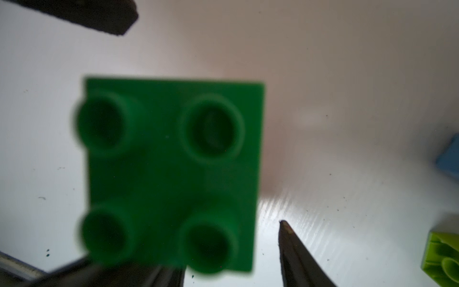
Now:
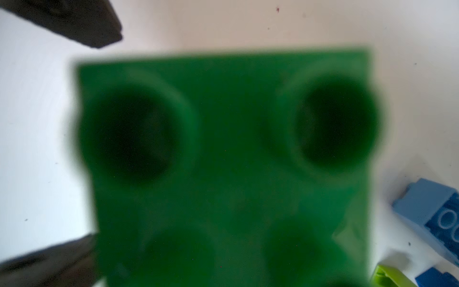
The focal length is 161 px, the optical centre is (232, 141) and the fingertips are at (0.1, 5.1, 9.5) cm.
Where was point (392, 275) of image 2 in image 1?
[450, 241]
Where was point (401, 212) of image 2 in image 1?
[446, 168]
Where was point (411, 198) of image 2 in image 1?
[457, 149]
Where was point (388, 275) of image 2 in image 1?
[444, 241]
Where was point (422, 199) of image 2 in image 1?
out of view
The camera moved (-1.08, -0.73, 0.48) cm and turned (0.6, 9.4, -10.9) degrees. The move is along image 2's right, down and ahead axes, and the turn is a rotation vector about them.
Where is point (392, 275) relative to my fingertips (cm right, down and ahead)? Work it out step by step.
Match in image 1: (450, 241)
Lens distortion: small
Without the rotation = (450, 241) rotated by (-0.6, -9.4, 10.9) degrees = (372, 258)
Parallax in x = 372 - 392 = -20 px
Pixels from centre = 372 - 232 = 140 px
Depth = (focal length * move right - pixels from centre * move ahead) / parallax = (161 * (-1.08) - 140 * 0.48) / (-20) = (-173.88 - 67.2) / (-20) = -241.08 / (-20) = 12.1 cm
Right of the camera ~ 12.1 cm
Down from the camera ~ 9.5 cm
From the fingertips = (right, down, depth) - fingertips = (12.1, 9.5, 12.1) - (0.1, 5.1, 9.5) = (12.0, 4.4, 2.6) cm
Would closing now pinch that exact spot? no
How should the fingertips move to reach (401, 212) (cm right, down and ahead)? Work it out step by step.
Match in image 1: (446, 168)
Lens distortion: small
Without the rotation = (446, 168) rotated by (-0.6, -9.4, 10.9) degrees = (379, 196)
Parallax in x = 379 - 401 = -22 px
Pixels from centre = 379 - 232 = 147 px
Depth = (focal length * move right - pixels from centre * move ahead) / parallax = (161 * (-1.08) - 147 * 0.48) / (-22) = (-173.88 - 70.56) / (-22) = -244.44 / (-22) = 11.1 cm
Right of the camera ~ 11.7 cm
Down from the camera ~ 4.6 cm
From the fingertips = (right, down, depth) - fingertips = (11.7, 4.6, 11.1) - (0.1, 5.1, 9.5) = (11.6, -0.5, 1.6) cm
Would closing now pinch that exact spot? no
